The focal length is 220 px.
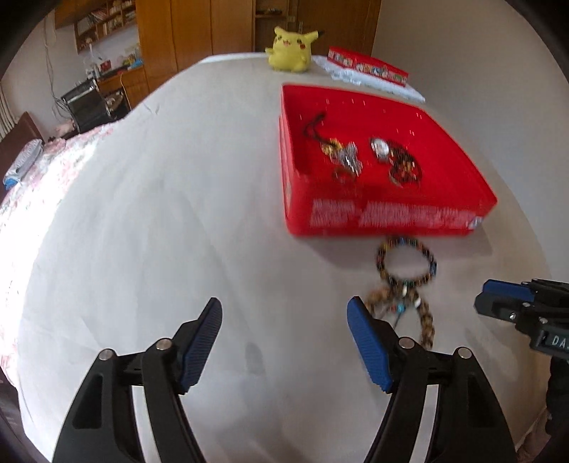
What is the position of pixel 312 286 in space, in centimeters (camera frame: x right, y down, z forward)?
(2.2, 3.5, 17.0)

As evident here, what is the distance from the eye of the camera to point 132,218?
0.196 metres

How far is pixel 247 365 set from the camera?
13.4 centimetres

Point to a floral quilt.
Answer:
[42, 185]

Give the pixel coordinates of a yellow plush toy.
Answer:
[290,49]

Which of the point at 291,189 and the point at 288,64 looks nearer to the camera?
the point at 291,189

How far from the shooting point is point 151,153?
26.0cm

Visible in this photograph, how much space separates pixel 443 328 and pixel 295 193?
181 mm

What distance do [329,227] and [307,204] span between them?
35mm

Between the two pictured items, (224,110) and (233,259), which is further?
(224,110)

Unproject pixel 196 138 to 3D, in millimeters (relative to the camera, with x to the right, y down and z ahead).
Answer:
(-130, -155, 279)

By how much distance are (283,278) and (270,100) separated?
365 mm

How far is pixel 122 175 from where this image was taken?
0.773ft

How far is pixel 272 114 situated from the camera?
0.324 m

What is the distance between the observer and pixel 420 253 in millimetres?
193

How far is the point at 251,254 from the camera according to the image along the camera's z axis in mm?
182

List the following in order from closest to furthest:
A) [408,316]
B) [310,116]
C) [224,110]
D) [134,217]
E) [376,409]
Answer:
[376,409] → [408,316] → [134,217] → [310,116] → [224,110]

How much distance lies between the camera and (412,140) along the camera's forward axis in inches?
12.46

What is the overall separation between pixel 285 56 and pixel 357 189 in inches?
23.63

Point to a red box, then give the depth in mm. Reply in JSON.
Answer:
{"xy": [387, 217], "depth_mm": 175}
